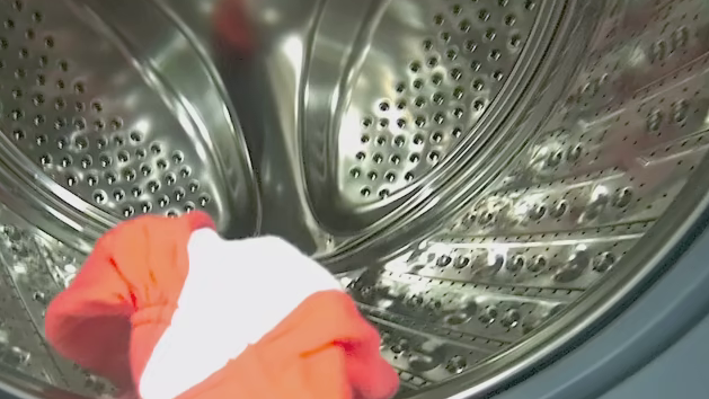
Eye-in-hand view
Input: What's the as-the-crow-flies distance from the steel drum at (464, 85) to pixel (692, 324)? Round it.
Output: Around 31 centimeters.
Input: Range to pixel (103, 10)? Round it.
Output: Approximately 38 centimeters.
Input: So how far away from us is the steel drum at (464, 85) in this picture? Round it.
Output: Maybe 47 centimeters.
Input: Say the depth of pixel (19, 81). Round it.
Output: Roughly 39 centimeters.
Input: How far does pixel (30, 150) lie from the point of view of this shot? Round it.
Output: Looks like 42 centimeters.
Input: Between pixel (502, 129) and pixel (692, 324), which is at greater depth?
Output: That's pixel (502, 129).
